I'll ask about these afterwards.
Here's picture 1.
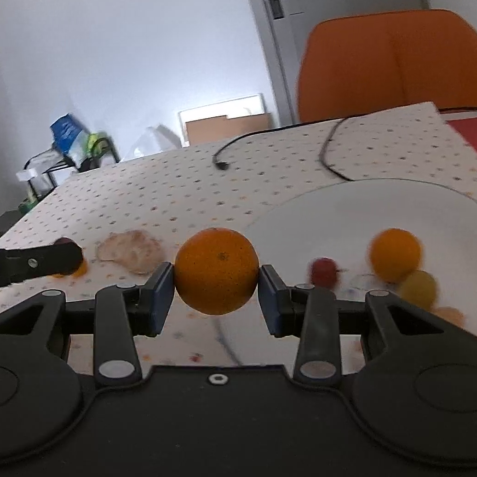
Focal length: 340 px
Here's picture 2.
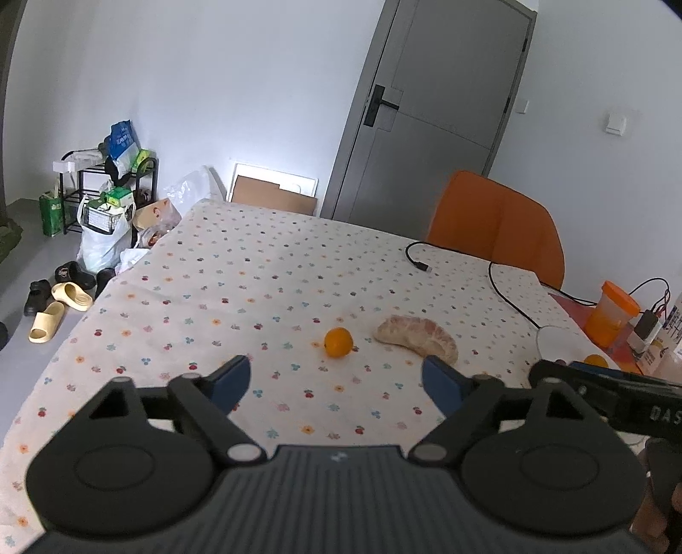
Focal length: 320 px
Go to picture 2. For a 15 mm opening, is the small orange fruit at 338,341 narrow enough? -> No.
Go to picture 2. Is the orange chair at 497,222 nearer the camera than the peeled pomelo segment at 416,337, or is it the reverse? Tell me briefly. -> It's the peeled pomelo segment.
